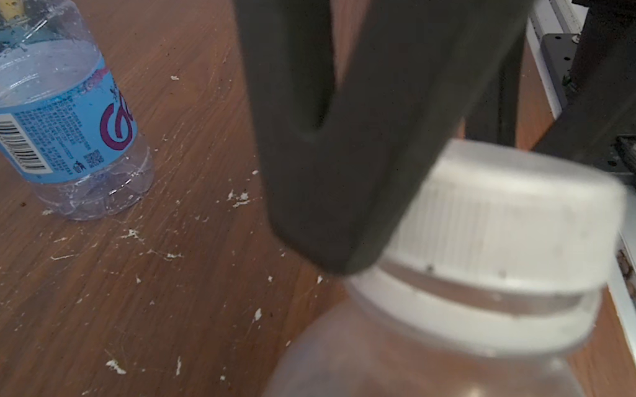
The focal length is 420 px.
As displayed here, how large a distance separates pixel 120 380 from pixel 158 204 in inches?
4.65

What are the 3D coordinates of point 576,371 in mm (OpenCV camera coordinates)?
(126, 79, 183)

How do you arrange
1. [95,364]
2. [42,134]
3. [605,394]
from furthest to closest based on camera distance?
[42,134], [95,364], [605,394]

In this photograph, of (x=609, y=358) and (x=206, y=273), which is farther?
(x=206, y=273)

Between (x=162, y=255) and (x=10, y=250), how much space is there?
0.099 meters

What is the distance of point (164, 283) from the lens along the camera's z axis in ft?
0.860

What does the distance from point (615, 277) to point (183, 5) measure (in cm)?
55.5

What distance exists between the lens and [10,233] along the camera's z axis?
312 millimetres

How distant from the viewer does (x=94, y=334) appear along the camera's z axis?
24.5 centimetres

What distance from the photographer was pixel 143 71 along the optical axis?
0.455 metres

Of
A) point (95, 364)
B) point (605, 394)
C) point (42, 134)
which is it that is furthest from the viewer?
point (42, 134)

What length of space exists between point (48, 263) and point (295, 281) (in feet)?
0.508

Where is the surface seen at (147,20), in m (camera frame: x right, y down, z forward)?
(-0.195, -0.196, 0.544)

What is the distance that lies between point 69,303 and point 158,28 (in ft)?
1.166

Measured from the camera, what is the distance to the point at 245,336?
8.99 inches

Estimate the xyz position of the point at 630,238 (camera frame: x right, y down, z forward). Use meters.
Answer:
(0.195, 0.023, 0.229)

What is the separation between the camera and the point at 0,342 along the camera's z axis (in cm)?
25.2

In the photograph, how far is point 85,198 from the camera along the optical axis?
11.31 inches

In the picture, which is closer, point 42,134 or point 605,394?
point 605,394

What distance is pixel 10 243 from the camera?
12.00 inches

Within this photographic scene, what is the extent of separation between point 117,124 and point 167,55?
219 mm

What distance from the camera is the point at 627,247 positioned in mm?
225

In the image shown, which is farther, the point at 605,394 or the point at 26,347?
the point at 26,347
